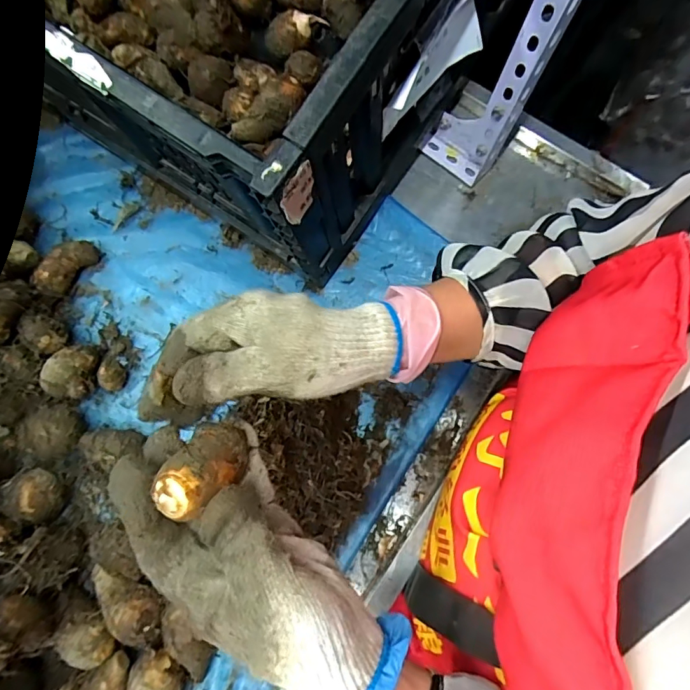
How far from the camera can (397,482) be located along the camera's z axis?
0.421 m

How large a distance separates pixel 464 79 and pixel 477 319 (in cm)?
33.3

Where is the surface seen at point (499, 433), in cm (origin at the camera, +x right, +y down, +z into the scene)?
(11.2, 6.4, 33.1)

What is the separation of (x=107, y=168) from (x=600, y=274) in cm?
48.6

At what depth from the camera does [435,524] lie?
35.4 cm

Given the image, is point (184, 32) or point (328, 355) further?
point (184, 32)

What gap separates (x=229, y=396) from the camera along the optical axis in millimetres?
262

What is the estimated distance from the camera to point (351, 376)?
0.275 m

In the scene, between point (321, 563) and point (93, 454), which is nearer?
point (321, 563)

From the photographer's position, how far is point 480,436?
1.120 feet

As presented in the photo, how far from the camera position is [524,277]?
0.295 metres

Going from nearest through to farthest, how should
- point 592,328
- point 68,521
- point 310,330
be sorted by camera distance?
point 592,328, point 310,330, point 68,521

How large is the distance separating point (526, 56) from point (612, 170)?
173 mm

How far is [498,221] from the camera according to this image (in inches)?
19.25

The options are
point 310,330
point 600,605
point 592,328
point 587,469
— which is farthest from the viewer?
point 310,330

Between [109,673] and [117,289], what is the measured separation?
1.095ft

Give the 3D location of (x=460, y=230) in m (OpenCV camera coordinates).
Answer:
(0.122, -0.122, 0.484)

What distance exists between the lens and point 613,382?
19.6cm

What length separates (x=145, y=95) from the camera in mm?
259

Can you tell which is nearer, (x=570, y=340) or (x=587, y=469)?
(x=587, y=469)

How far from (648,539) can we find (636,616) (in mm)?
28

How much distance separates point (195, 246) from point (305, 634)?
377mm

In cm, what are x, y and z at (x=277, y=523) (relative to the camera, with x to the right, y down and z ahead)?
(-4.2, 11.1, 28.3)
